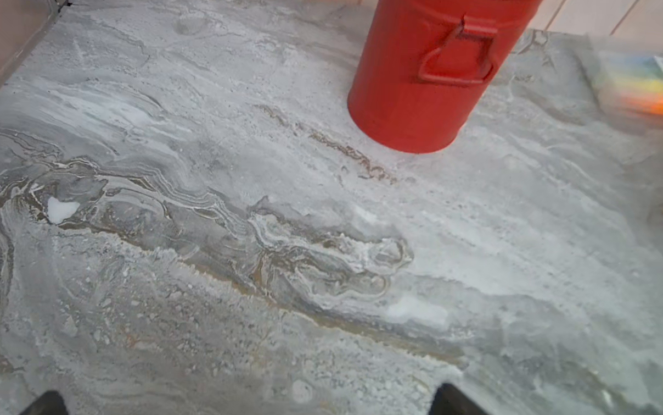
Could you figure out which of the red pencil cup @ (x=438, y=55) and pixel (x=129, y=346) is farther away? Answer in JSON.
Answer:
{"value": "red pencil cup @ (x=438, y=55)"}
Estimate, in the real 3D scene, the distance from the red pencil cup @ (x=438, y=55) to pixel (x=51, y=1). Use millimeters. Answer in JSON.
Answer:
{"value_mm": 392}
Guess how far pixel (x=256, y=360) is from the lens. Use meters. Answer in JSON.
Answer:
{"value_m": 0.192}
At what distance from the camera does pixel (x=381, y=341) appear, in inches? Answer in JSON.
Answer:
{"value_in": 8.5}
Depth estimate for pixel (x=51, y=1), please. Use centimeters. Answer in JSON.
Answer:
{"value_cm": 33.5}
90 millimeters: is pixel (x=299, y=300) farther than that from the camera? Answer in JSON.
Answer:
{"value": true}
